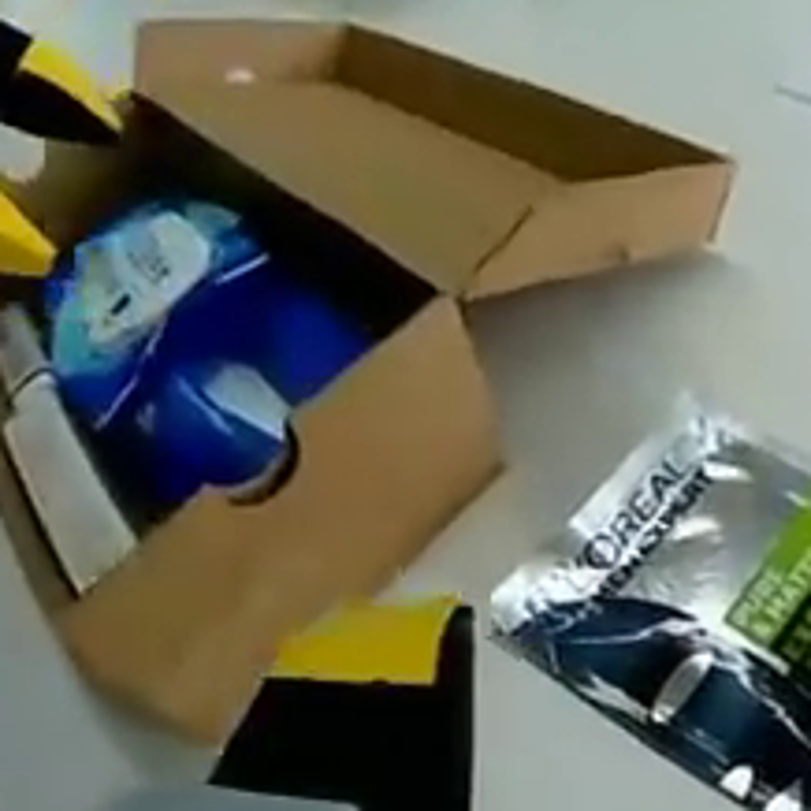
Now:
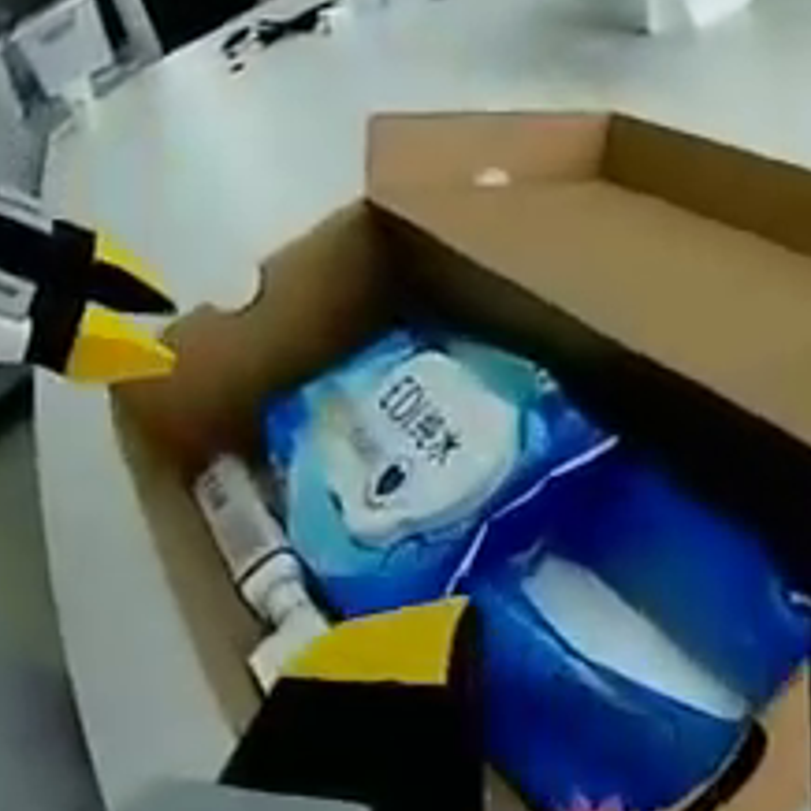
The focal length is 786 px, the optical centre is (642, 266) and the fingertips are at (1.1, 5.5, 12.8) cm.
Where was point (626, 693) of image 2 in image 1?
[239, 430]
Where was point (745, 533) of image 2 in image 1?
[356, 332]
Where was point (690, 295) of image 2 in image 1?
[358, 163]
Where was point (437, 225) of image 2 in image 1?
[182, 110]
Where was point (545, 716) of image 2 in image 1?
[187, 452]
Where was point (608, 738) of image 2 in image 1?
[229, 469]
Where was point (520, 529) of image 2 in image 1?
[194, 325]
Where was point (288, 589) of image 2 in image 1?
[42, 394]
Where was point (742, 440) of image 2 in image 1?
[363, 265]
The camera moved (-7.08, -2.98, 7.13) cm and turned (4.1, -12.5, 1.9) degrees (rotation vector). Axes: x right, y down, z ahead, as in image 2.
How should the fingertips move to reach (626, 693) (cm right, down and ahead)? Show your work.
Match in image 1: (239, 430)
Lens distortion: too large to triangulate
Estimated depth ≈ 16.8 cm
Right of the camera ≈ -0.4 cm
Down from the camera ≈ 10.2 cm
From the fingertips = (right, down, depth) − fingertips = (-0.4, 10.2, 16.8) − (1.1, 5.5, 12.8) = (-1.5, 4.7, 4.0) cm
Would the fingertips close on that exact spot? no
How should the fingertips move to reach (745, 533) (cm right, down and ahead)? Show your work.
Match in image 1: (356, 332)
Lens distortion: too large to triangulate
Estimated depth ≈ 21.2 cm
Right of the camera ≈ 2.9 cm
Down from the camera ≈ 7.6 cm
From the fingertips = (right, down, depth) − fingertips = (2.9, 7.6, 21.2) − (1.1, 5.5, 12.8) = (1.8, 2.1, 8.4) cm
Would the fingertips close on that exact spot? no
